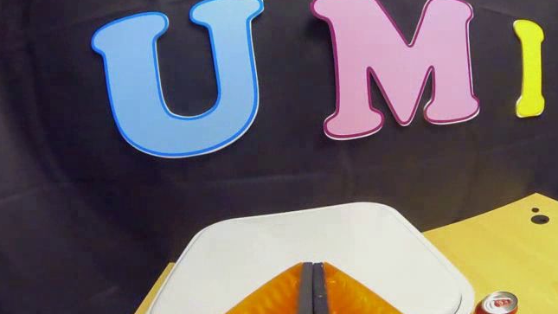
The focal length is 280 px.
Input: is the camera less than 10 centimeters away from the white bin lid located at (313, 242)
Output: nope
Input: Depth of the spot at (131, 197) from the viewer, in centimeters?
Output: 51.8 centimeters
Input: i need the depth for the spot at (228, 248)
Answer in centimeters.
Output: 23.4 centimeters
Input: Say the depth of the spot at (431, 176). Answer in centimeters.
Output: 54.9 centimeters
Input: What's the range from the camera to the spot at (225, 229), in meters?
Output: 0.280 meters
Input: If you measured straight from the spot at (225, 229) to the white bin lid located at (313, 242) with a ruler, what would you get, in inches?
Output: 4.0 inches
